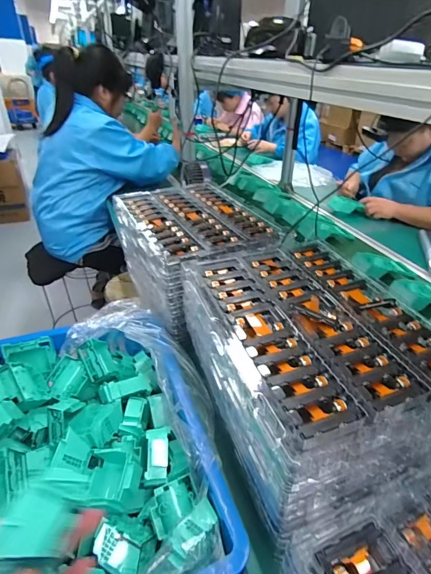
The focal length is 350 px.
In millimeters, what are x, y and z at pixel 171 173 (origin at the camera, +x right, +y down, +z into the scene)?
(-203, -543, 1681)

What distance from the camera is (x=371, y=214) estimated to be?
134.8 centimetres

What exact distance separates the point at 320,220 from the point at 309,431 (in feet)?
3.56

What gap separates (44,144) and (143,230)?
1024mm

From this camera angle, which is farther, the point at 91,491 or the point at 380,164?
the point at 380,164

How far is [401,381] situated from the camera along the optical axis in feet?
1.21

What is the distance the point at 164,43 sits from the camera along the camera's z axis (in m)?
1.52

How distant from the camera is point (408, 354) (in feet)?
1.33

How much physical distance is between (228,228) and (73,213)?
1.00m

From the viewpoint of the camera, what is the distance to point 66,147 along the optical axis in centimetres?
142.5

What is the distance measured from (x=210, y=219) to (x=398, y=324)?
0.45 m

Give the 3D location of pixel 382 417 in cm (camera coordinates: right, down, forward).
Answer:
(16.4, 12.8, 33.0)

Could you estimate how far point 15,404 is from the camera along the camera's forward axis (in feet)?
1.86

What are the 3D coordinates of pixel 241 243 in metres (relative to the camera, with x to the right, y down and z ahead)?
(0.053, -0.085, 0.668)

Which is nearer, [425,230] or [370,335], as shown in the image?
[370,335]

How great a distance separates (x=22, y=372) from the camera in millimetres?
607

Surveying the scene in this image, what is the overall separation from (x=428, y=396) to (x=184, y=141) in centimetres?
123.5

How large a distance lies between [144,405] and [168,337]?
0.13 meters

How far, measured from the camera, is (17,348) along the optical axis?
0.63m

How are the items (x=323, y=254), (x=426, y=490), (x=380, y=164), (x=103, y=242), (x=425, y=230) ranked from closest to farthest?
(x=426, y=490), (x=323, y=254), (x=425, y=230), (x=380, y=164), (x=103, y=242)

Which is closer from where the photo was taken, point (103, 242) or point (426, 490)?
point (426, 490)

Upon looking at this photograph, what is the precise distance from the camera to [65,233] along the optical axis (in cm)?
151.6

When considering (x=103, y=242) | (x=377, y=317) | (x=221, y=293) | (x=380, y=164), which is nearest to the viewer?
(x=377, y=317)
